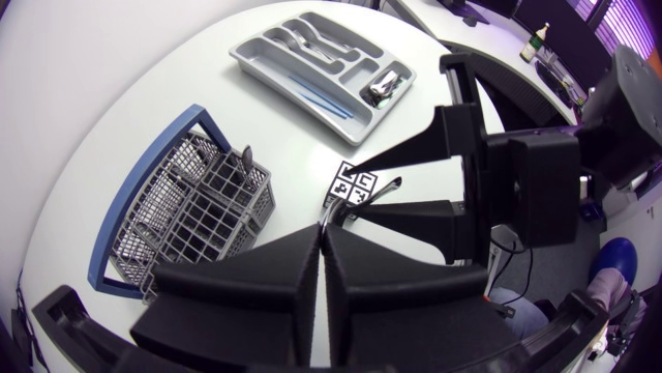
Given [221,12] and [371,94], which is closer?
[371,94]

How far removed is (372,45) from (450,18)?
2.265ft

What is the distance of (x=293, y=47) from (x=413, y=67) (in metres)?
0.327

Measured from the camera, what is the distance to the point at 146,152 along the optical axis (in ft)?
0.525

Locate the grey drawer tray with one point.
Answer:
[248, 54]

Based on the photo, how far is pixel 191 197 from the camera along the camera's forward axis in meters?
0.244

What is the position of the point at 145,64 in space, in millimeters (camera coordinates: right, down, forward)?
(-507, -300, 486)

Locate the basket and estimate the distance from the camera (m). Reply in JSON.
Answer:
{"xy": [197, 207], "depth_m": 0.242}

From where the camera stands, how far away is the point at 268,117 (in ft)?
1.474

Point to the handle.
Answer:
(389, 188)

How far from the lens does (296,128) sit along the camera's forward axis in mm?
442

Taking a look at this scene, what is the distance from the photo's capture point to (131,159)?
0.380 metres

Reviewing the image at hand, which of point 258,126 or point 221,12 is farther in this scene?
point 221,12

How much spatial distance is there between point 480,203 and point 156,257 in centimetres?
31.0

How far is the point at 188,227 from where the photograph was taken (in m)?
0.234

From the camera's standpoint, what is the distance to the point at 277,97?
1.552ft

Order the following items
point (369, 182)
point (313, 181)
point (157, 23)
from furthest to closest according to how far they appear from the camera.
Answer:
point (157, 23)
point (313, 181)
point (369, 182)

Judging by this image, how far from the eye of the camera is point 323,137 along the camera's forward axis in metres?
0.439

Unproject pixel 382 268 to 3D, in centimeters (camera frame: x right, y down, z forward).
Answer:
(1.4, 2.3, 4.9)

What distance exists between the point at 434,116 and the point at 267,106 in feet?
1.306
